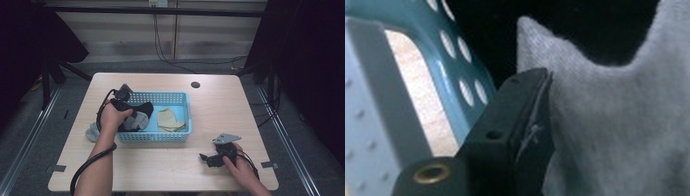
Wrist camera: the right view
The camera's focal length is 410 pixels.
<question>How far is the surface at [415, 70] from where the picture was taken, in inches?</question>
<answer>6.5 inches</answer>
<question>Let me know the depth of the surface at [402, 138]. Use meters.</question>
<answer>0.082 meters</answer>
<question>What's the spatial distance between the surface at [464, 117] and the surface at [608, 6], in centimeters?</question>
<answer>6.0 centimeters</answer>
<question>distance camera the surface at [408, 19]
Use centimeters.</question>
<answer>10.4 centimeters</answer>
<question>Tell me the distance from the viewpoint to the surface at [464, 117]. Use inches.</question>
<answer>4.5 inches</answer>
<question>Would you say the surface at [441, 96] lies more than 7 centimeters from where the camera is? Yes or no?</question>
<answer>yes</answer>
